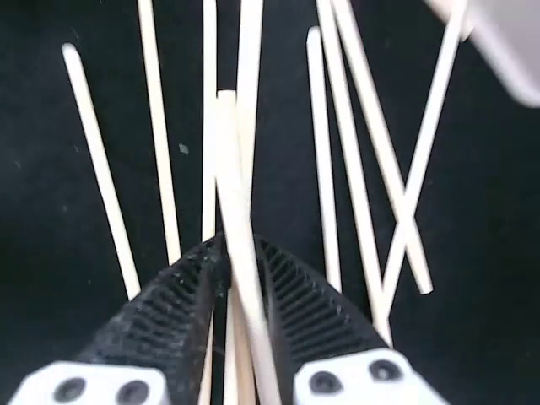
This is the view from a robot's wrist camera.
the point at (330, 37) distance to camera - 17.9 centimetres
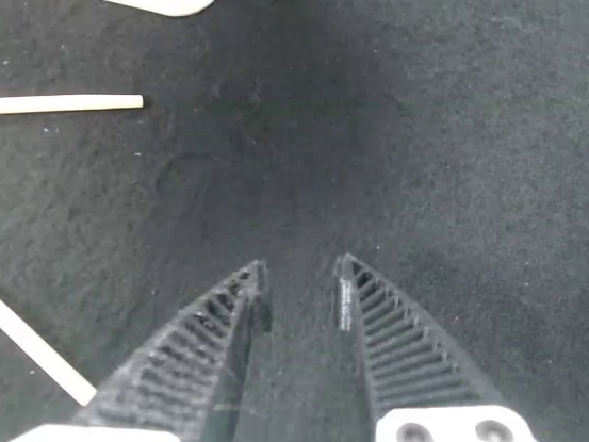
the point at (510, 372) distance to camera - 16.4 centimetres
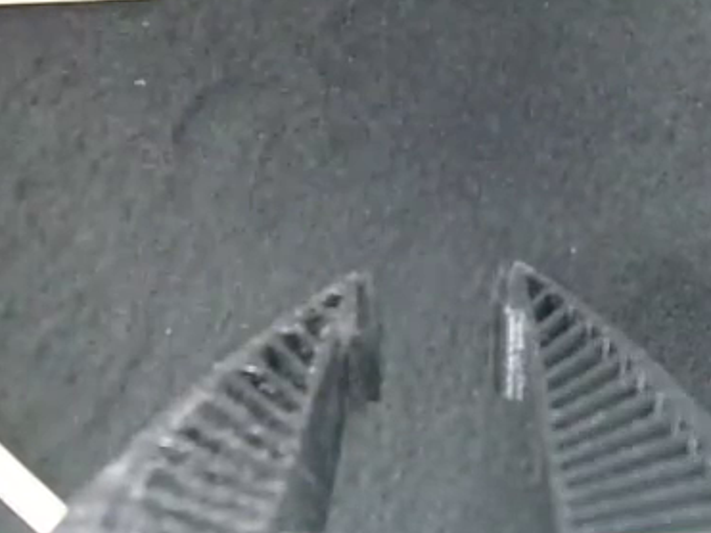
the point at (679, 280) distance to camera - 16.9 centimetres
